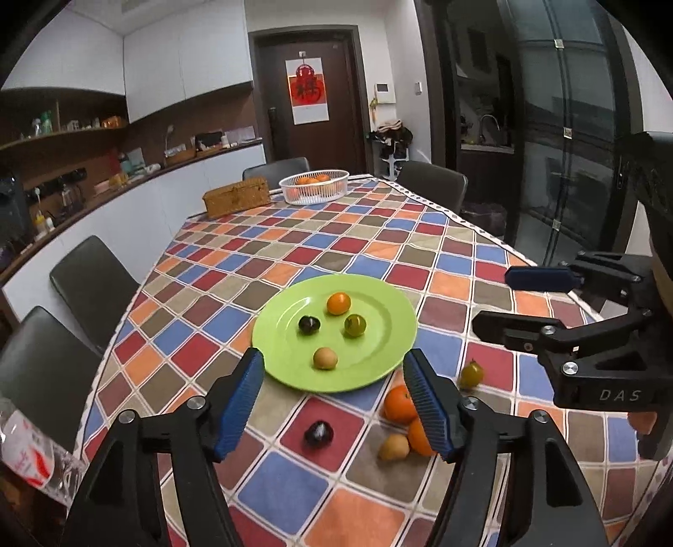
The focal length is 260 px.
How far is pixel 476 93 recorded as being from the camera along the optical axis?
189.4cm

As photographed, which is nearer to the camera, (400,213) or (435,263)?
(435,263)

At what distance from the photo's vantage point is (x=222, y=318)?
0.40m

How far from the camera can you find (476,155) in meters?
1.77

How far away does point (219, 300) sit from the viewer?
0.44m

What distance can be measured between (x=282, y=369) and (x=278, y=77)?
96.59 inches

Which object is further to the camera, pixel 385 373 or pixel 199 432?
pixel 385 373

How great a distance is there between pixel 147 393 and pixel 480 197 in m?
2.54

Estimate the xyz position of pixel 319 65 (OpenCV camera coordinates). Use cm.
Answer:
(-13.3, -200.9, 172.2)

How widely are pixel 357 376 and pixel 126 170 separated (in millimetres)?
2413

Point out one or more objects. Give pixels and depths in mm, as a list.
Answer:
- green plate [391,333]: 318 mm
- red-and-white poster [306,91]: 1844 mm
- small pale fruit [393,447]: 190 mm
- wicker box [237,197]: 871 mm
- dark fruit [319,434]: 212 mm

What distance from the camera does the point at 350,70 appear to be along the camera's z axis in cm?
178.2

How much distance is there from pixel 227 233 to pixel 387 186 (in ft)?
2.01

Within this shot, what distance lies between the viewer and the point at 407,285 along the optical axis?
0.42m

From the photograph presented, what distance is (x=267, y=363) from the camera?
0.29 meters

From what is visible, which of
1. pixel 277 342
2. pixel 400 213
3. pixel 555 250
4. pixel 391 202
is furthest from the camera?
pixel 555 250

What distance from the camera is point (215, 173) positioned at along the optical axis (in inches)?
65.27

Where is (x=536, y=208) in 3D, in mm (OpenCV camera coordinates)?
(1123, -434, 1061)
